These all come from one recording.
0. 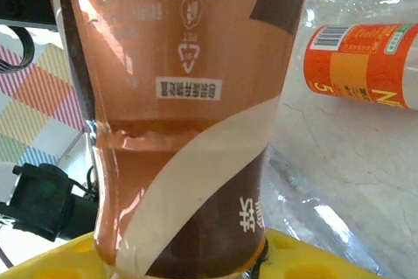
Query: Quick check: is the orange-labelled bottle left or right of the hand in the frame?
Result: right
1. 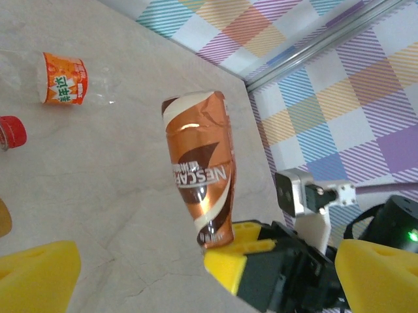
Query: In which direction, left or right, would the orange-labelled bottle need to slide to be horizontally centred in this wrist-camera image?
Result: right
